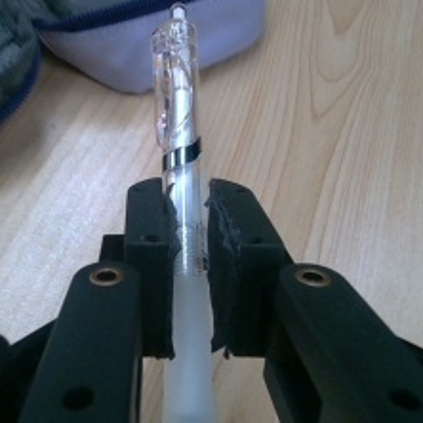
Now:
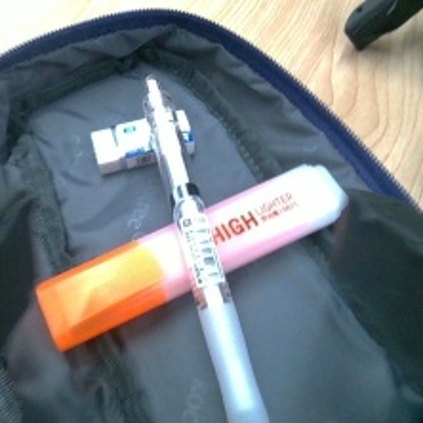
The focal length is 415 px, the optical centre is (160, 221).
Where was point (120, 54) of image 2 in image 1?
out of view
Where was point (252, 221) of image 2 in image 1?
out of view
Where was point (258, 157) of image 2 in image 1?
out of view
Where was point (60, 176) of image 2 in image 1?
out of view
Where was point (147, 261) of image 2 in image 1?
out of view
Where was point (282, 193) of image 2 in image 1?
out of view
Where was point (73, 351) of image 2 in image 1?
out of view
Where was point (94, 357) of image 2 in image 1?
out of view
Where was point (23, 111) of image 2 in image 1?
out of view
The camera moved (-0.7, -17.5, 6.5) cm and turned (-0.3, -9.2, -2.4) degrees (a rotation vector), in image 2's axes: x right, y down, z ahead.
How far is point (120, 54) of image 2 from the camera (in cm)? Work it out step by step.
Match in image 1: out of view, so can't triangulate
Depth: about 19.5 cm
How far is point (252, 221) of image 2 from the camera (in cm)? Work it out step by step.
Match in image 1: out of view, so can't triangulate
Depth: about 15.0 cm
